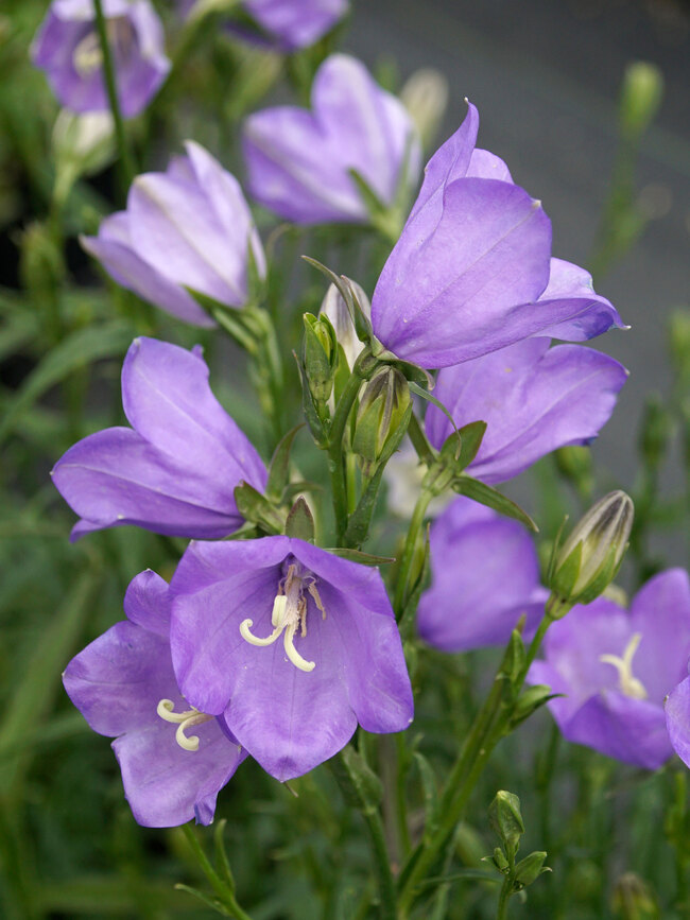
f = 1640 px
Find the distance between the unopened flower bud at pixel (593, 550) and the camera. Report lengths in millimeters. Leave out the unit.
255
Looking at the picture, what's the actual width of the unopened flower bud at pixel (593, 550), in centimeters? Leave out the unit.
0.9
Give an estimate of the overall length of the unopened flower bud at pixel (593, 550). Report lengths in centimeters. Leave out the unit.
1.9
